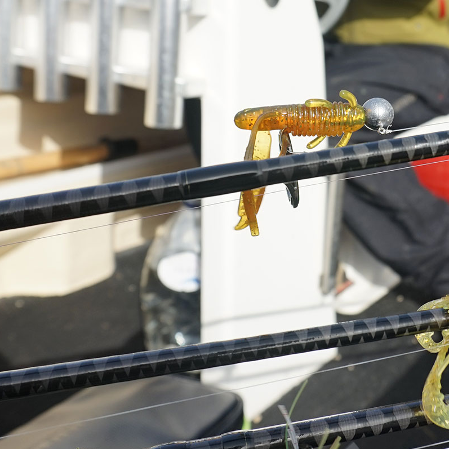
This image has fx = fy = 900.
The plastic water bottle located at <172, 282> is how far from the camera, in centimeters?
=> approx. 152 centimetres
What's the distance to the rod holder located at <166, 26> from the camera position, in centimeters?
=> approx. 136 centimetres
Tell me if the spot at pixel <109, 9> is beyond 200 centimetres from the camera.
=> no
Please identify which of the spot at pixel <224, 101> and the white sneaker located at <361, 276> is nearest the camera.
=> the spot at pixel <224, 101>
